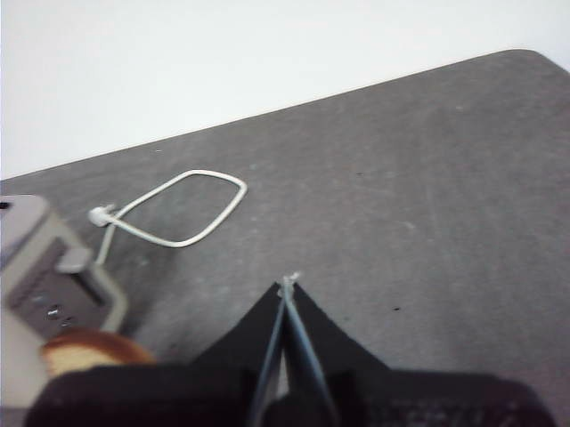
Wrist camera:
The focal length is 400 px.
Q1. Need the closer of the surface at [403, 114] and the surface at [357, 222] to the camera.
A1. the surface at [357, 222]

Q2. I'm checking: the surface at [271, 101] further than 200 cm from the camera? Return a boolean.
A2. false

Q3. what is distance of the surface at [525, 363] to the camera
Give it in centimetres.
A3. 34.1 cm

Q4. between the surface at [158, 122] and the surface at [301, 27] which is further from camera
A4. the surface at [158, 122]

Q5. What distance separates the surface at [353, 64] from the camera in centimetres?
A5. 77.2 cm

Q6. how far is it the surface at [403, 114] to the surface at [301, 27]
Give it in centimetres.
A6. 24.2 cm

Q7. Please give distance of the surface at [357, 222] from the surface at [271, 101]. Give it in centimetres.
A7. 40.1 cm

